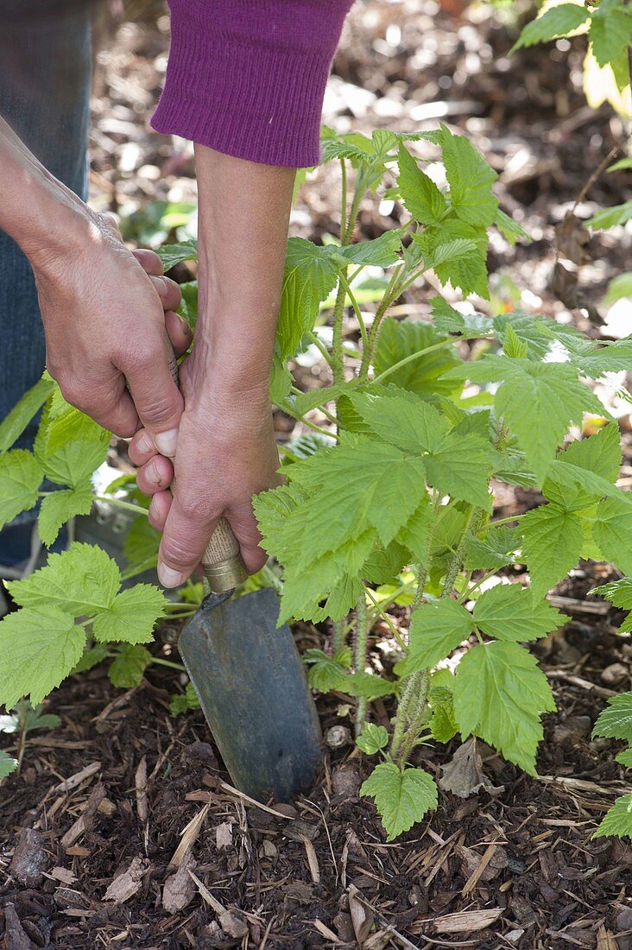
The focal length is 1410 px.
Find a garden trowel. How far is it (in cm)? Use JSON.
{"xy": [250, 678], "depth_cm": 95.7}
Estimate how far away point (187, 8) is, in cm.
82.8
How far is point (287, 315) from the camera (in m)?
0.88
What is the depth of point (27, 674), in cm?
86.4
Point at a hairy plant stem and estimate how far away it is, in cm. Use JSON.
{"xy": [421, 677], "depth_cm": 88.2}
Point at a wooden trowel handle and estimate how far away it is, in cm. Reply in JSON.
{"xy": [222, 538], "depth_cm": 94.3}
